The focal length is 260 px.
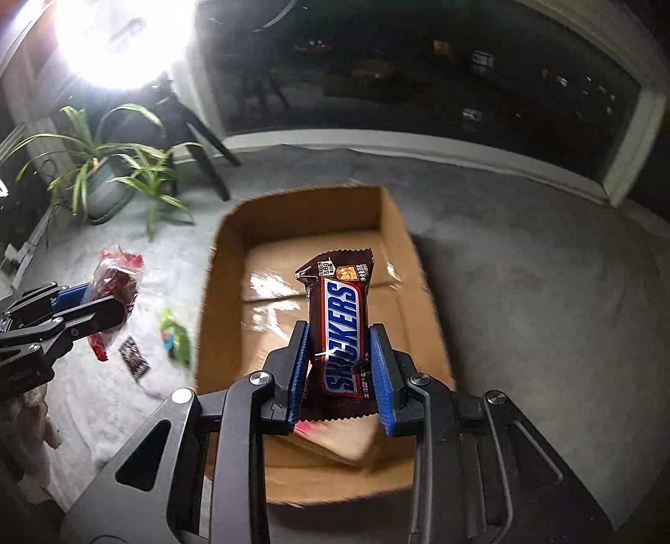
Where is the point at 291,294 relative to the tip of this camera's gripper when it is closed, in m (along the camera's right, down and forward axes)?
(-0.045, -0.006, 0.123)

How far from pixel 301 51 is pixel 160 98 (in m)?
0.22

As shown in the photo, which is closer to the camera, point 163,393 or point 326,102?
point 163,393

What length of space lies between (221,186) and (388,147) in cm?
27.1

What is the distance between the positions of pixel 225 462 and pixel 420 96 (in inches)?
18.18

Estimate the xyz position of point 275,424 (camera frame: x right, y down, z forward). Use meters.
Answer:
(-0.018, 0.048, 0.065)

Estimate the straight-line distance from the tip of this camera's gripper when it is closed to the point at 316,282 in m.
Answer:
0.03

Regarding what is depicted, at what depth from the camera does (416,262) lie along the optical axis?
0.20 m

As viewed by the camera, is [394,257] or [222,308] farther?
[394,257]

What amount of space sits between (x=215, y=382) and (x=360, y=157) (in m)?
0.36

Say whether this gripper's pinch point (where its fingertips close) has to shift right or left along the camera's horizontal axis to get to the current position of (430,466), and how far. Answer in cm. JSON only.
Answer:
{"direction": "right", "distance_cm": 2.1}

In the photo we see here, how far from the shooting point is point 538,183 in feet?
1.14

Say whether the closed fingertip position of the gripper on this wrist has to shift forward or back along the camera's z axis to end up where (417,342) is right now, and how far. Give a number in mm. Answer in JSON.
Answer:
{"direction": "forward", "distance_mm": 69}

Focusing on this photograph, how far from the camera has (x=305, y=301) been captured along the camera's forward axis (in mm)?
247

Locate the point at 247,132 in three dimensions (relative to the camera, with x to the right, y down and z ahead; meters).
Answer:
(-0.172, -0.256, 0.433)

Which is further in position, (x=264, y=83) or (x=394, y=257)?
(x=264, y=83)

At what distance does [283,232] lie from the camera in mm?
286

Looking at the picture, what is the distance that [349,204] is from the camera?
0.876 feet

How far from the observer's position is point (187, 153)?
0.44 m

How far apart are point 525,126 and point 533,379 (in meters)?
0.41

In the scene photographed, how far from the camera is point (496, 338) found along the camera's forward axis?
21.3 centimetres

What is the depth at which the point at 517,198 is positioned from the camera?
0.32m

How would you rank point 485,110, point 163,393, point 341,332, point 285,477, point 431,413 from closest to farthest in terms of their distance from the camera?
point 431,413 → point 341,332 → point 285,477 → point 163,393 → point 485,110

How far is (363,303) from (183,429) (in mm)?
95

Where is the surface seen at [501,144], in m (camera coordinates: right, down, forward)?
(0.303, -0.221, 0.365)

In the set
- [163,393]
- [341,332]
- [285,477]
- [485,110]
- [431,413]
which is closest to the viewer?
[431,413]

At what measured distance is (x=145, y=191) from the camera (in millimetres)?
299
